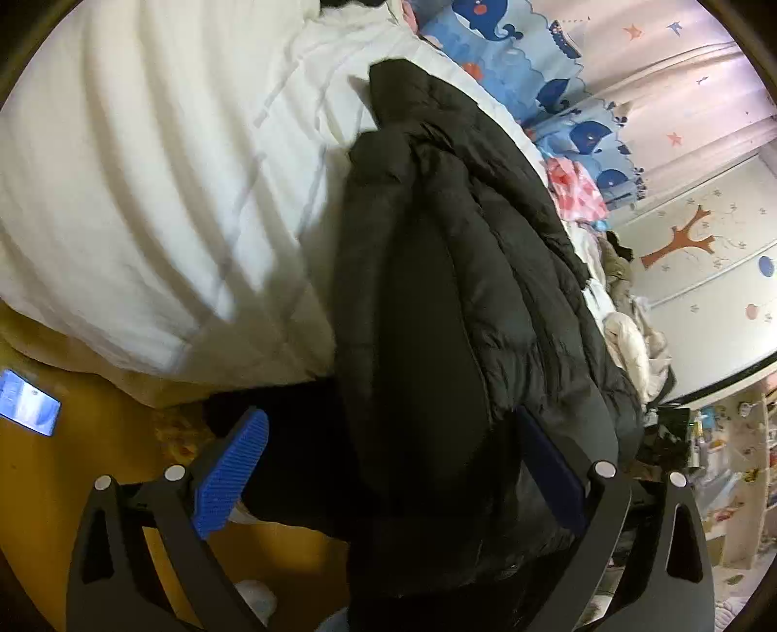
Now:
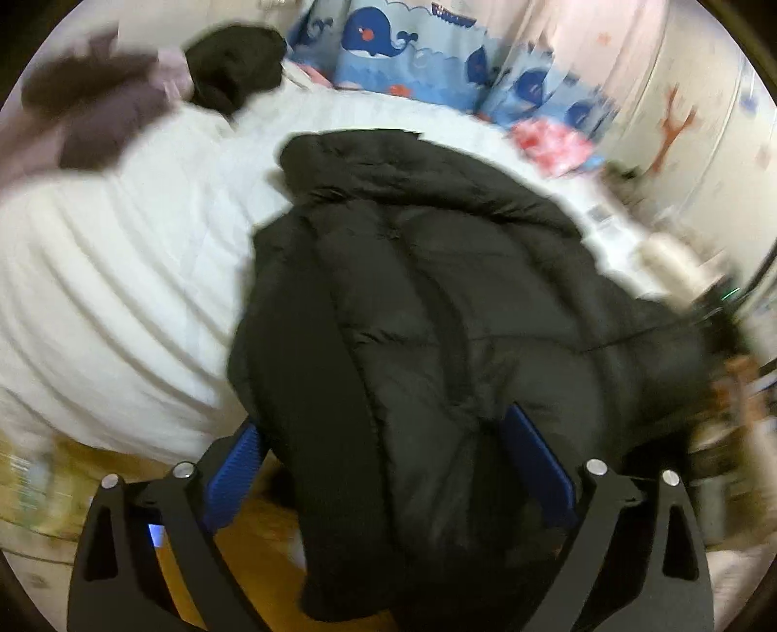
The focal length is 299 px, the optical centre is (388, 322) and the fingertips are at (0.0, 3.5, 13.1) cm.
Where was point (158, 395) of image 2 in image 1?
[151, 278]
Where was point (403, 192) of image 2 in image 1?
[496, 176]
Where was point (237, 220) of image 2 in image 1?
[317, 105]
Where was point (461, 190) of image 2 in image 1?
[535, 202]
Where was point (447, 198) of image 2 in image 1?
[522, 202]
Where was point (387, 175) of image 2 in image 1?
[492, 153]
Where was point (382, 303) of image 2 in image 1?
[503, 301]
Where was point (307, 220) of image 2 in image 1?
[415, 155]
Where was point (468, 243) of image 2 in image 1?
[533, 252]
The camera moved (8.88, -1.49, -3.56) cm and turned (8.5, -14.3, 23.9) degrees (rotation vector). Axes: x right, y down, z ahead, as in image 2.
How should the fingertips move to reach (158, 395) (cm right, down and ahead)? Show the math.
In image 1: (151, 278)
Lens distortion: too large to triangulate
Depth by eye ~ 15.9 cm
Right of the camera ~ -16.2 cm
Down from the camera ~ 5.1 cm
From the fingertips = (right, down, depth) - fingertips = (-16.2, 5.1, 15.9) - (0.0, 3.5, 13.1) = (-16.2, 1.6, 2.8) cm
Between the fingers? no
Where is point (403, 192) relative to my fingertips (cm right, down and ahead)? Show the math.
In image 1: (496, 176)
Lens distortion: significant, but it mostly cancels in the depth
Without the rotation = (496, 176) rotated by (-8.5, 14.3, -23.9) degrees = (511, 169)
Parallax in x = 511 - 403 = 108 px
Pixels from centre = 511 - 388 = 123 px
Depth = (focal length * move right - pixels from centre * move ahead) / parallax = (299 * 8.88 - 123 * (-3.56)) / 108 = (2655.12 - (-437.88)) / 108 = 3093 / 108 = 28.6 cm
Right of the camera ~ 1.5 cm
Down from the camera ~ -13.3 cm
From the fingertips = (right, down, depth) - fingertips = (1.5, -13.3, 28.6) - (0.0, 3.5, 13.1) = (1.5, -16.8, 15.5) cm
Between the fingers? no
